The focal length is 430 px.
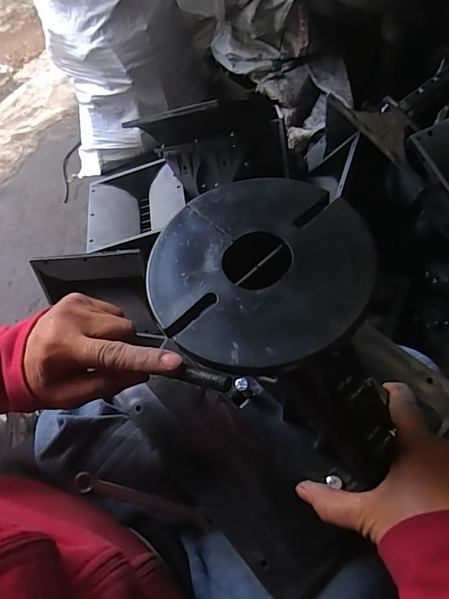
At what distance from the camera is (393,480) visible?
0.253m

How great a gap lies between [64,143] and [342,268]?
1.607 meters

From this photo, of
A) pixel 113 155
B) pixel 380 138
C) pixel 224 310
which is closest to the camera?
pixel 224 310

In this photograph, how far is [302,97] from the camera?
1.271 meters

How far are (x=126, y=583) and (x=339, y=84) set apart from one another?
1.335 meters

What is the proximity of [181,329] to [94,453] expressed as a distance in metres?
0.243

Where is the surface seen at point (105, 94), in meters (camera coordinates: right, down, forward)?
(-0.357, -0.614, 1.281)

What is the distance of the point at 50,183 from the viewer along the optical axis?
142.2 cm

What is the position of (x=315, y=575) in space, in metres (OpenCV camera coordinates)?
(0.069, 0.210, 0.326)

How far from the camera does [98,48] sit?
1148 mm

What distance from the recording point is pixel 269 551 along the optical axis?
34.0 centimetres

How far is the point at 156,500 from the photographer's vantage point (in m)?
0.389

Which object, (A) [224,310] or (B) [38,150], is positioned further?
(B) [38,150]

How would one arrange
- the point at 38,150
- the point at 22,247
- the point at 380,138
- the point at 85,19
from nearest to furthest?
the point at 380,138
the point at 85,19
the point at 22,247
the point at 38,150

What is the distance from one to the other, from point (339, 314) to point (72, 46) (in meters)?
1.279

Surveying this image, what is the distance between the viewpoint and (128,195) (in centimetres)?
104.9

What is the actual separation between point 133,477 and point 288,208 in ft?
0.931

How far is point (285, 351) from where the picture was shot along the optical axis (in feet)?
0.641

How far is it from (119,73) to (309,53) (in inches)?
21.73

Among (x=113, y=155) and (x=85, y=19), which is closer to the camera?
(x=85, y=19)

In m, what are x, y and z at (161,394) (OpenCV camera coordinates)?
(-0.061, 0.092, 0.416)

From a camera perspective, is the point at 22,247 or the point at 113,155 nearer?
the point at 22,247

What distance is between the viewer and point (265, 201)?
24.4 centimetres
